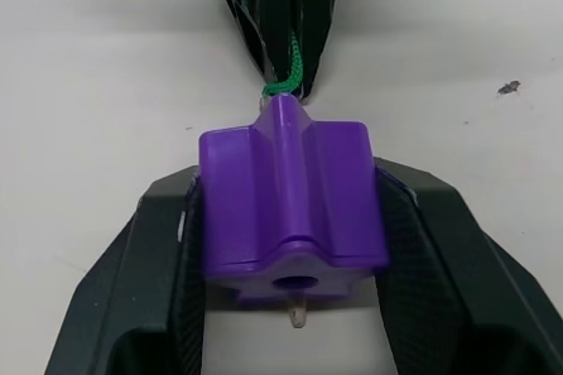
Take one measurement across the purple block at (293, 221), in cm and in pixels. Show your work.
Physical span ≈ 3.6 cm
Edge pixels: (285, 93), (298, 299)
Apparent span = √((298 - 285)² + (299 - 93)²) = 206 px
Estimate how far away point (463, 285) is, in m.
0.061
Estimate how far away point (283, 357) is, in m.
0.088
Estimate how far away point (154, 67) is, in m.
0.122
